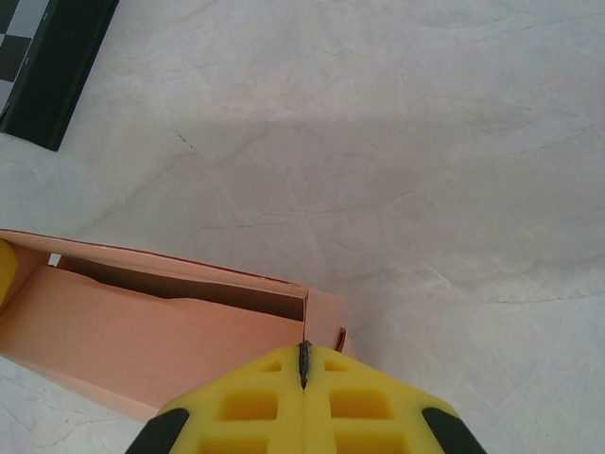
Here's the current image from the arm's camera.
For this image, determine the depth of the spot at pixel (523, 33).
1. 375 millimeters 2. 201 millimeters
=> 2
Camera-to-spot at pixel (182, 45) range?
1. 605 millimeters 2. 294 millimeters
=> 2
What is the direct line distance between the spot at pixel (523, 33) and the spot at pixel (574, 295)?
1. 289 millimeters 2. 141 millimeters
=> 2
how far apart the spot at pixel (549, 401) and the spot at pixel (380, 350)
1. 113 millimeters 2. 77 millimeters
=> 2
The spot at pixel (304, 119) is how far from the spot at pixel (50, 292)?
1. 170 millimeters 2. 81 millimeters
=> 1
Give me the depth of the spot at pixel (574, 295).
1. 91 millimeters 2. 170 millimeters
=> 2
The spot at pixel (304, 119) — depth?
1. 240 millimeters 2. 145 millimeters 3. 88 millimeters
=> 1
